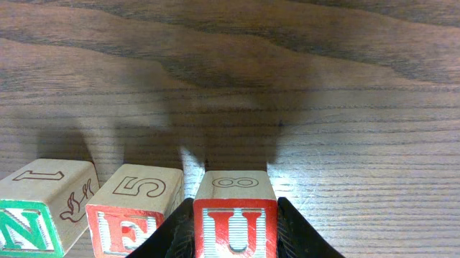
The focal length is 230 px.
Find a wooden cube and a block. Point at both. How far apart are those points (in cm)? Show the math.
Wooden cube: at (139, 196), depth ≈ 9.2 cm
Block: at (235, 206), depth ≈ 8.3 cm
Offset across the image ≈ 3.8 cm
Depth offset = 9.2 − 8.3 = 0.9 cm
Distance = √(offset across the image² + depth offset²) = √(3.8² + 0.9²) = 3.9 cm
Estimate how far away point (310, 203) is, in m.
0.117
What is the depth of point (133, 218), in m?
0.087
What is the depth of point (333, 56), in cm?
9.1
